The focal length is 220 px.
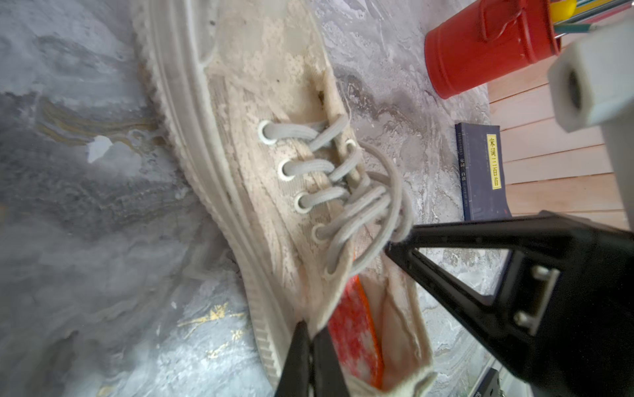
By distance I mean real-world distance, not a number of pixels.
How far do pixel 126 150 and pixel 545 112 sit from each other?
684 mm

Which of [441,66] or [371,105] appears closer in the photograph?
[371,105]

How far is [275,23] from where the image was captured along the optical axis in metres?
0.105

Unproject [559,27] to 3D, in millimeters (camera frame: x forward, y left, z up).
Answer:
(214, -240, 159)

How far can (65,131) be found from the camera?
0.095m

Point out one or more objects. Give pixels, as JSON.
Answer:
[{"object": "red-orange insole", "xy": [354, 330]}]

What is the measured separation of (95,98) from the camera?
0.102 metres

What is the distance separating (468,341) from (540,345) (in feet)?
1.025

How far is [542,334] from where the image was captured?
0.293 ft

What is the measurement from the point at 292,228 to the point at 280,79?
0.068 m

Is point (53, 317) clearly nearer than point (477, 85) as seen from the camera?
Yes

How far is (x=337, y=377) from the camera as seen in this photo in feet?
0.208

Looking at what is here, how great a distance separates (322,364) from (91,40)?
160 millimetres

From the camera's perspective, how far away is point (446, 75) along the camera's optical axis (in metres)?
0.287

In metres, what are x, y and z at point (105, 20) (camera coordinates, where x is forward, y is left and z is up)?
(0.105, 0.097, 0.082)

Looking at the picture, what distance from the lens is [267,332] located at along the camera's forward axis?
118 millimetres

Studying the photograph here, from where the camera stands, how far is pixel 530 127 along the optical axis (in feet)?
1.556

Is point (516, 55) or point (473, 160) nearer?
point (516, 55)
